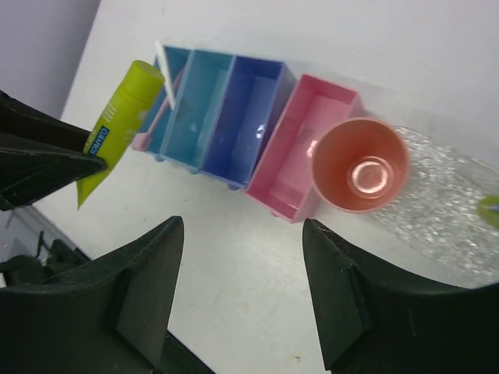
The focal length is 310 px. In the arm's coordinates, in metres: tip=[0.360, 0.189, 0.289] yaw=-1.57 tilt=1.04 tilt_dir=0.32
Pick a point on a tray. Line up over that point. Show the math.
Tray: pixel (444, 226)
Going straight down, the gripper lands at: (345, 218)
Error right in the image ≈ 0.111 m
Error up in the image ≈ -0.008 m
Image right, in the arm's axes = (cos(yaw), sin(yaw)) = (cos(-1.57), sin(-1.57)) = (0.001, -1.000)
Image up, in the arm's axes = (-sin(yaw), cos(yaw)) = (1.000, 0.001)
Move = error right · image right + error up · image up = 0.111 · (0.001, -1.000) + (-0.008) · (1.000, 0.001) = (-0.008, -0.111) m
New position = tip + move = (0.360, 0.189) + (-0.008, -0.111) = (0.352, 0.078) m
Distance to move = √((-0.008)² + (-0.111)²) = 0.111 m
Lined up before the move (within 0.02 m)? 0.111 ≥ 0.02, so no
